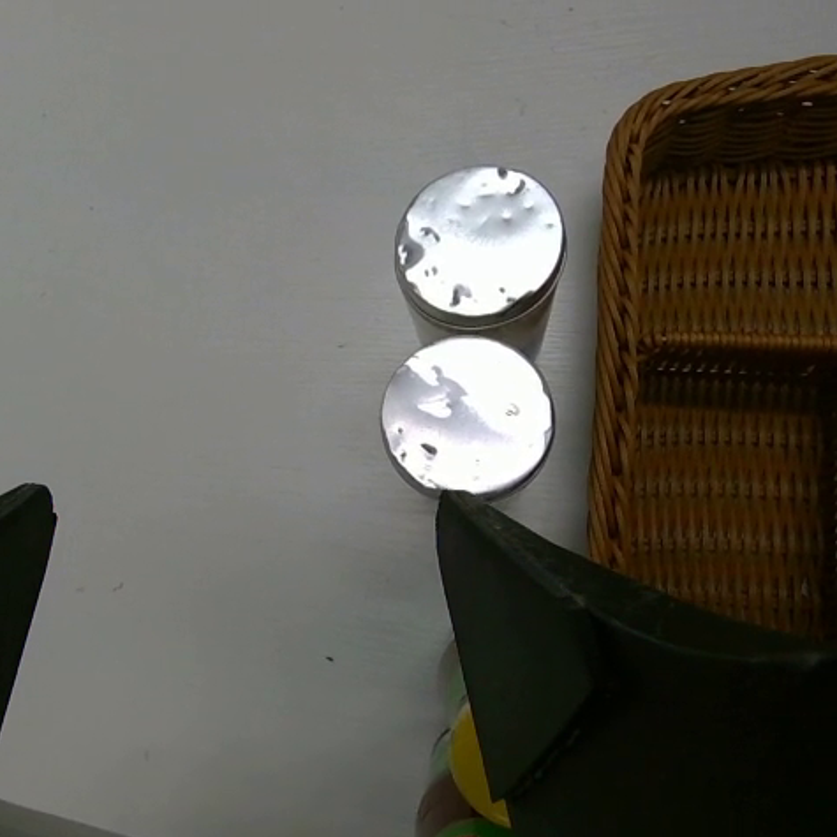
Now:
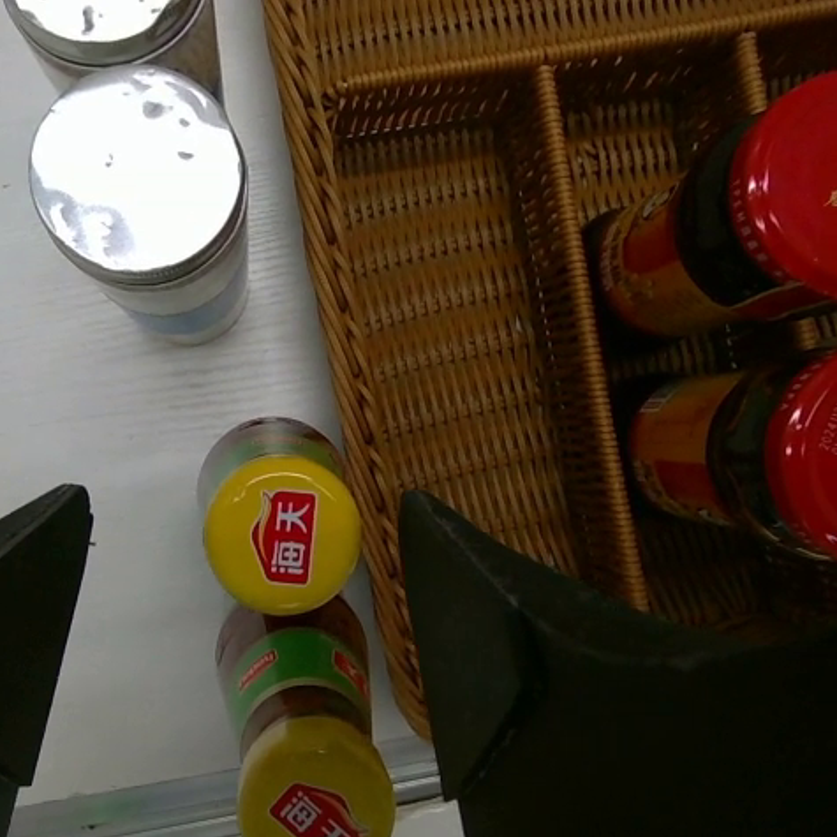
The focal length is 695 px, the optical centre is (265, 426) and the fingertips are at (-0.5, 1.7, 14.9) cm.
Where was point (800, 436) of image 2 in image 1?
out of view
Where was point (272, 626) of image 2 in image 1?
[476, 813]
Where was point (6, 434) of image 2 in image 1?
[286, 544]
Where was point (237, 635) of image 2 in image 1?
[443, 805]
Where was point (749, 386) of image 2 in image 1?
out of view
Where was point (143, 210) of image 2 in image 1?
[462, 447]
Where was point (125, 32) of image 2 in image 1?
[482, 311]
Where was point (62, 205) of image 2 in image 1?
[401, 426]
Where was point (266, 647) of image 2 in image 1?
[469, 830]
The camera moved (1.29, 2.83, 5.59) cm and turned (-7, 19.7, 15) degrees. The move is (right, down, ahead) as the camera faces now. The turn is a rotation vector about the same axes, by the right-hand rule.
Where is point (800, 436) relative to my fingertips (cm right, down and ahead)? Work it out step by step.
Match in image 1: out of view, so can't triangulate
Depth ≈ 19.1 cm
Right of the camera ≈ 15.0 cm
Down from the camera ≈ 0.3 cm
Offset = (right, down, depth) - fingertips = (15.0, 0.3, 19.1) - (-0.5, 1.7, 14.9) = (15.5, -1.4, 4.2) cm
If I closed now, would that point be between the fingertips? no
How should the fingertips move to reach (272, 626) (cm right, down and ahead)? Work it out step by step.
Match in image 1: (476, 813)
Lens distortion: small, but the parallax is too slight for a reliable depth
Depth ≈ 20.5 cm
Right of the camera = (x - centre x) * depth / focal length = (272 - 265) * 20.5 / 695 = 0.2 cm
Down from the camera = (y - centre y) * depth / focal length = (626 - 426) * 20.5 / 695 = 5.9 cm
Offset = (right, down, depth) - fingertips = (0.2, 5.9, 20.5) - (-0.5, 1.7, 14.9) = (0.7, 4.2, 5.6) cm
If I closed now, would that point be between the fingertips? no
